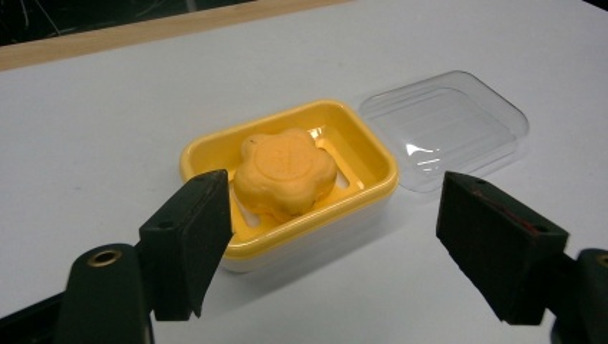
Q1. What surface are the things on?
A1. They are on a plain, light-coloured flat surface.

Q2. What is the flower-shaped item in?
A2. The flower-shaped item is in a yellow rectangular dish.

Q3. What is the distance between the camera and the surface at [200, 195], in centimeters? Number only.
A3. 8.0

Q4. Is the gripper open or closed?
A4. The gripper is open.

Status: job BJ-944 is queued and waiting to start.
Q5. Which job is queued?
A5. BJ-944

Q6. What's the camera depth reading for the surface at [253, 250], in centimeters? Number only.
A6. 16.7

